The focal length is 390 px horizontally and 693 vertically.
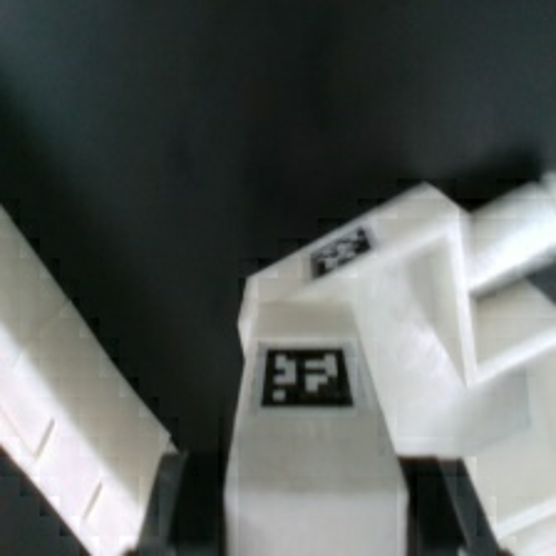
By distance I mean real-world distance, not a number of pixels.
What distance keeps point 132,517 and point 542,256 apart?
0.534 ft

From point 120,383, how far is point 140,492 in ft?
0.095

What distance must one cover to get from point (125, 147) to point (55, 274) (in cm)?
4.2

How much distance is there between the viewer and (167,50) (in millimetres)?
143

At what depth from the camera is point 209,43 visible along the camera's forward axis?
5.59 inches

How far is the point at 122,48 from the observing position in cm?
14.3

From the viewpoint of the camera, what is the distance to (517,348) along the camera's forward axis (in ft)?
0.438

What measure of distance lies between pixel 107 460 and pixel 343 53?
11.7 centimetres

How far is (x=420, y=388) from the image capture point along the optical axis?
0.527ft

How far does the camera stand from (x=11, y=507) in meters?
0.173

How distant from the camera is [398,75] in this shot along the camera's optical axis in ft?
0.469

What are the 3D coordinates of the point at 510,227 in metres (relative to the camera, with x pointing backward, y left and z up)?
(-0.137, -0.079, 0.009)

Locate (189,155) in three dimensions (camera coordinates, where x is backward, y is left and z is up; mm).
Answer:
(-148, 35, 25)

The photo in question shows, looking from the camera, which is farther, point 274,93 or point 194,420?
point 194,420

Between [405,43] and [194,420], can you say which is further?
[194,420]

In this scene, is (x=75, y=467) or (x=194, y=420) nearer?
(x=75, y=467)

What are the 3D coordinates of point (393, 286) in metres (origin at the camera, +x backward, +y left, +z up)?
(-0.154, -0.044, -0.003)

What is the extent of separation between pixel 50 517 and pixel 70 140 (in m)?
0.096

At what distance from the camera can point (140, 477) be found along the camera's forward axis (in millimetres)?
146

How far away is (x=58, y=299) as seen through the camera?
15.1cm

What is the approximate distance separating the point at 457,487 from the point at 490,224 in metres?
0.082
